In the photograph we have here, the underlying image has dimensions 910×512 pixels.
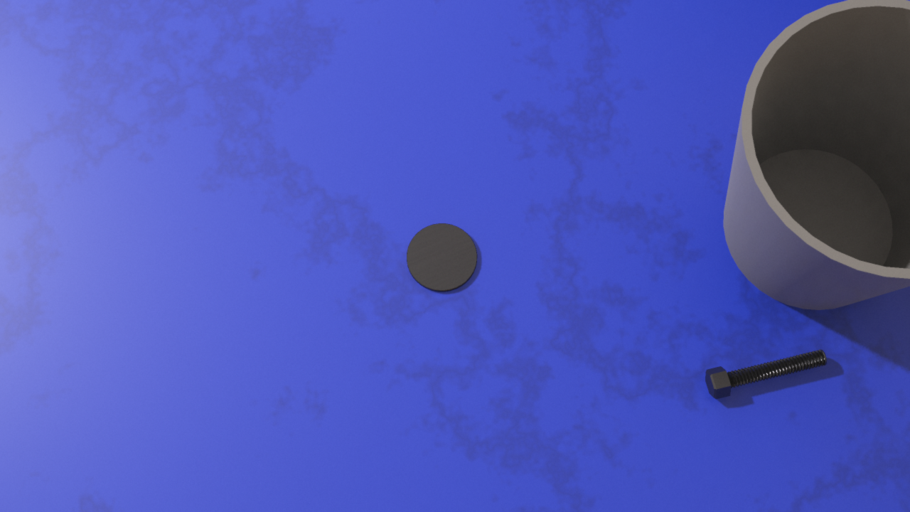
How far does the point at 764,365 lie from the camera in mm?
413

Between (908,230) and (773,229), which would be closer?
(773,229)

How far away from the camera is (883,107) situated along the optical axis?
0.407 m

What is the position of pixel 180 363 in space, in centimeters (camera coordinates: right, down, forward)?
(-9.7, 3.8, 41.7)

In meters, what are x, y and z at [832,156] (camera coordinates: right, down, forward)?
(0.140, -0.037, 0.438)

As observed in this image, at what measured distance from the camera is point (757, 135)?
0.409 m

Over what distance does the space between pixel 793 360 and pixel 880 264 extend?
0.050 m

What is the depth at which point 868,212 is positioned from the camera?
1.417 feet

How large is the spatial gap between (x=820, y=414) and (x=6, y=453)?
282 mm

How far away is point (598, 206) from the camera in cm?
43.6

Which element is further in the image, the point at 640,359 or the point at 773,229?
the point at 640,359

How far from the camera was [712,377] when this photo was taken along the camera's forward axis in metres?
0.407

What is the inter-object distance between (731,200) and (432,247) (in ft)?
0.350

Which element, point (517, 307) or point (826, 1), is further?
point (826, 1)

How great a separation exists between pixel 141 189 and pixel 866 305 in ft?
0.877

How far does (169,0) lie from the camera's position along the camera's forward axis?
46.1 cm

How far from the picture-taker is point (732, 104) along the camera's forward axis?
449mm
